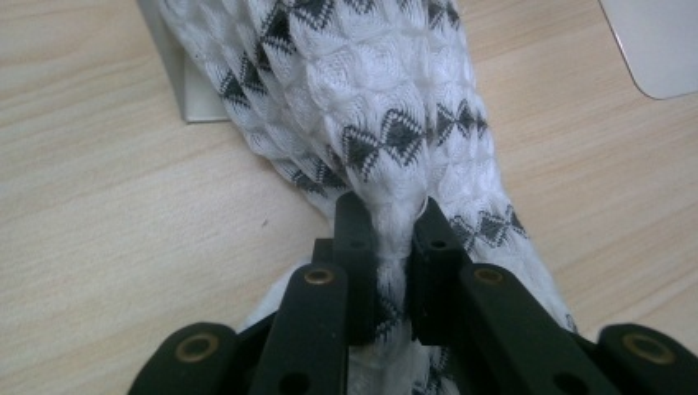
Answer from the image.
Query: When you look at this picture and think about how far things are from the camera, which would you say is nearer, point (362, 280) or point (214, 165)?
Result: point (362, 280)
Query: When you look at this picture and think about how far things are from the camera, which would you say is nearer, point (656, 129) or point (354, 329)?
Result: point (354, 329)
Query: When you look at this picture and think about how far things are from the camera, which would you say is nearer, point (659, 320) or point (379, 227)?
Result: point (379, 227)
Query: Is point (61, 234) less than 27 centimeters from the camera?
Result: yes
